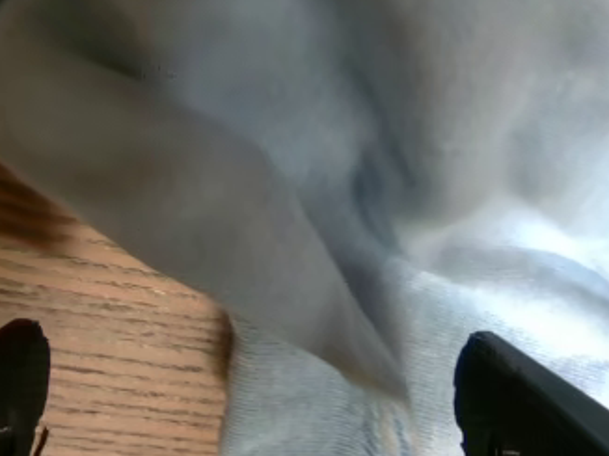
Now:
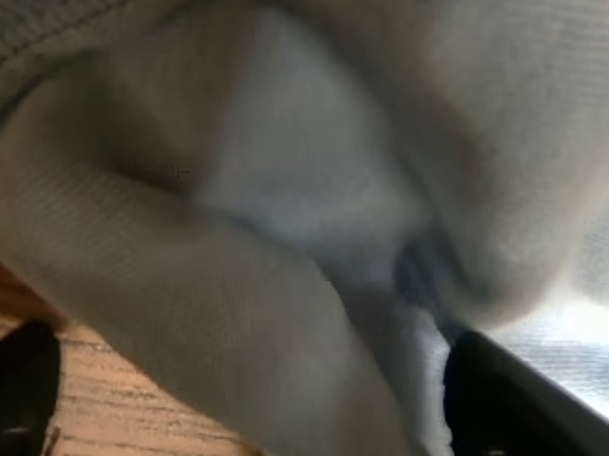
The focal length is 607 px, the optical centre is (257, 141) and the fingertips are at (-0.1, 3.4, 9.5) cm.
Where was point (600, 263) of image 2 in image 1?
[529, 161]
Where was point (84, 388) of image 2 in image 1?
[64, 300]
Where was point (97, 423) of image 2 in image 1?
[76, 334]
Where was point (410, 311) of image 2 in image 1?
[366, 218]
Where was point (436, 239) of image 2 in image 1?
[385, 142]
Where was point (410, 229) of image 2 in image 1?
[362, 137]
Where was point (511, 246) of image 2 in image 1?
[443, 132]
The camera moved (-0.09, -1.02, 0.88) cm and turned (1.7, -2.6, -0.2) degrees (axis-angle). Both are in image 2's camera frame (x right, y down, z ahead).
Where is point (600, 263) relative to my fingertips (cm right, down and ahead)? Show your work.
Match in image 1: (529, 161)
Lens distortion: small
Corrected for the turn = (529, 161) rotated by (-1.7, 2.6, 0.2) degrees = (563, 181)
Shift in y = 181 - 263 = -82 px
Pixels from centre = 181 - 141 = 40 px
Depth = (focal length * move down - pixels from centre * move ahead) / shift = (607 * (-1.02) - 40 * 0.88) / (-82) = (-619.14 - 35.2) / (-82) = -654.34 / (-82) = 8.0 cm
Right of the camera = (x - centre x) * depth / focal length = (600 - 257) * 8.0 / 607 = 4.5 cm
Down from the camera = (y - centre y) * depth / focal length = (263 - 141) * 8.0 / 607 = 1.6 cm
Offset = (right, down, depth) - fingertips = (4.5, 1.6, 8.0) - (-0.1, 3.4, 9.5) = (4.6, -1.8, -1.5) cm
If I closed now, would that point be between the fingertips? no
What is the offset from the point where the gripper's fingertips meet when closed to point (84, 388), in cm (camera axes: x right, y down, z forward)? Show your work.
Match in image 1: (64, 300)
Lens distortion: small
Corrected for the turn = (64, 300) rotated by (-1.7, 2.6, 0.2) degrees = (92, 317)
Shift in y = 317 - 388 = -71 px
Pixels from centre = 317 - 141 = 176 px
Depth = (focal length * move down - pixels from centre * move ahead) / shift = (607 * (-1.02) - 176 * 0.88) / (-71) = (-619.14 - 154.88) / (-71) = -774.02 / (-71) = 10.9 cm
Right of the camera = (x - centre x) * depth / focal length = (84 - 257) * 10.9 / 607 = -3.1 cm
Down from the camera = (y - centre y) * depth / focal length = (388 - 141) * 10.9 / 607 = 4.4 cm
Offset = (right, down, depth) - fingertips = (-3.1, 4.4, 10.9) - (-0.1, 3.4, 9.5) = (-3.0, 1.0, 1.4) cm
If I closed now, would that point be between the fingertips? maybe
